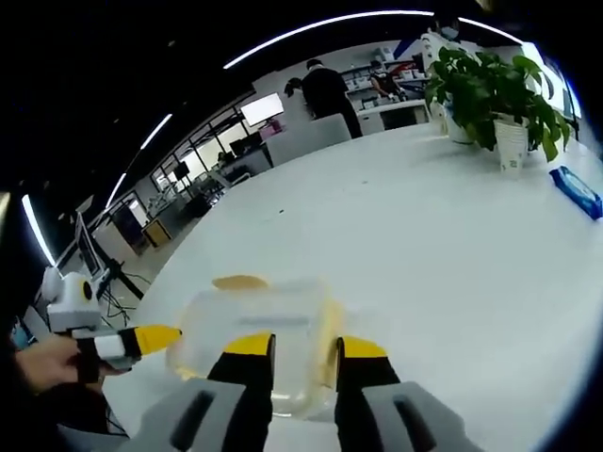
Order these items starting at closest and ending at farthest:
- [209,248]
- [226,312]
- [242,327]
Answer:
1. [242,327]
2. [226,312]
3. [209,248]

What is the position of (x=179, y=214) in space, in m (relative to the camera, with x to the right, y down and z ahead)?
(-2.841, -0.605, 3.915)

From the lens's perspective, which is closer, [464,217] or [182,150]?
[464,217]

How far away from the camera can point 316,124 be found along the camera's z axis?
0.862 meters

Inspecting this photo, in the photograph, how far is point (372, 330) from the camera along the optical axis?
0.549ft

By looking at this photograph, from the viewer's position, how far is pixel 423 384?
0.104m

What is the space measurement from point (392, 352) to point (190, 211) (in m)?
4.628

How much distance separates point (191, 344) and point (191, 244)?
48.4 cm

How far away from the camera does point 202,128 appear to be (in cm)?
370.4

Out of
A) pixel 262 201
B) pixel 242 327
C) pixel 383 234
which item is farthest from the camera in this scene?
pixel 262 201

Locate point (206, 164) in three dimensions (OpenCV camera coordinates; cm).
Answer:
(-234.5, -186.6, 419.1)

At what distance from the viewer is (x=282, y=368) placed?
0.157m

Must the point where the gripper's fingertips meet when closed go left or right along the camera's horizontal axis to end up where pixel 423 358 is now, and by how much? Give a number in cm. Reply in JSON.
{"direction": "right", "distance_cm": 9.1}

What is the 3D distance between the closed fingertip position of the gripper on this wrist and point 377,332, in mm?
77

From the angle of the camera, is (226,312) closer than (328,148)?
Yes

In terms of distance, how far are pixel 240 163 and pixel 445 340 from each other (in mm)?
3590

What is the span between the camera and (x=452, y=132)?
0.414m

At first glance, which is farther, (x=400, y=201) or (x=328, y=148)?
(x=328, y=148)

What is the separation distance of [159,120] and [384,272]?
446.6cm

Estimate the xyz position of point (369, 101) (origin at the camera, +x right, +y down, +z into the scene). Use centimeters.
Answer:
(128.7, -266.8, 294.2)

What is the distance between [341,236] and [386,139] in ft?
2.008

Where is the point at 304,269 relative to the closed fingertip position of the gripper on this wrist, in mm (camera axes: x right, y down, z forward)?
(-8, -13, 152)

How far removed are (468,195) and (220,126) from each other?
4.837 metres

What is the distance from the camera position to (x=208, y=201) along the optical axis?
3.860m

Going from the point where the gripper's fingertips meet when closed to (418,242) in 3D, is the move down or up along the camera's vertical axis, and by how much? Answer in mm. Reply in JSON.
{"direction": "up", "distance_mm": 53}

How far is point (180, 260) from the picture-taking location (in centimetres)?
54.2

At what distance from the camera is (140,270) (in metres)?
3.121
